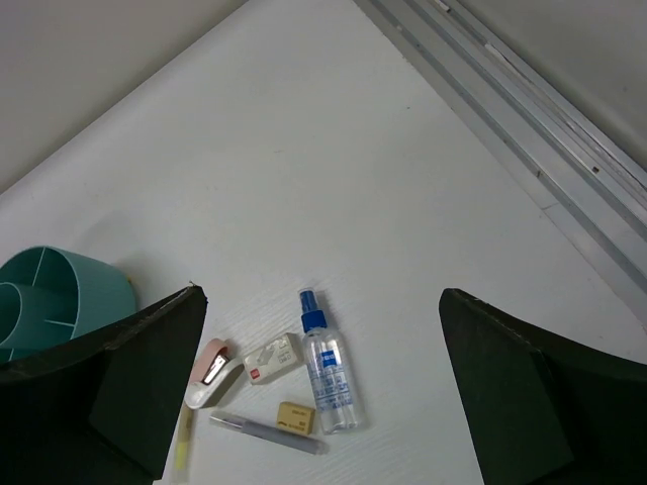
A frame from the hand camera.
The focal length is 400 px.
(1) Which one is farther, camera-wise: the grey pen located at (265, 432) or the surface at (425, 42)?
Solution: It's the surface at (425, 42).
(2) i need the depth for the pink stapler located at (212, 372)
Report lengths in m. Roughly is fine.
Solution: Close to 0.39 m.
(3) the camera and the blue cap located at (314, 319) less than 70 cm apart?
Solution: yes
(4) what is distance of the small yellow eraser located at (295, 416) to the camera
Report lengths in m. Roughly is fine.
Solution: Around 0.36 m.
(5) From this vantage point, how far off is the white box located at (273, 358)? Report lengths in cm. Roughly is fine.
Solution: 38 cm, roughly.
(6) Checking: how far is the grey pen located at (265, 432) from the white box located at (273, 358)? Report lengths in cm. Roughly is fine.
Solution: Roughly 7 cm in a straight line.
